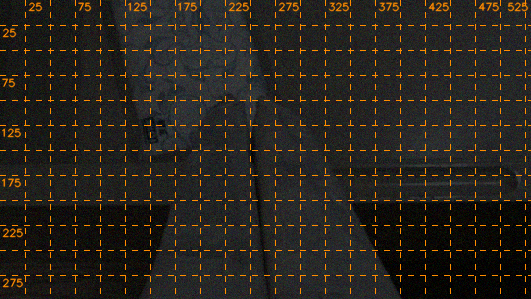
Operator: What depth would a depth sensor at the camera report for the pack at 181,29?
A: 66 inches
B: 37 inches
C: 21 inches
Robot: C
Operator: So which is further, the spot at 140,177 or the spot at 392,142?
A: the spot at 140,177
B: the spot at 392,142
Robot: B
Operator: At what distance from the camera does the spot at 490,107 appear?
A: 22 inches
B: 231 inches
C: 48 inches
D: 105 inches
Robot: A
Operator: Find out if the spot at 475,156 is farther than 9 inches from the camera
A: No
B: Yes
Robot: B
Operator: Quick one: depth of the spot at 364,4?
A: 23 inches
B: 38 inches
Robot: A
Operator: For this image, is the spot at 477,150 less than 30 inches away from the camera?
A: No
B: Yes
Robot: B
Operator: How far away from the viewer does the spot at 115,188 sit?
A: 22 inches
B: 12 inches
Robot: B
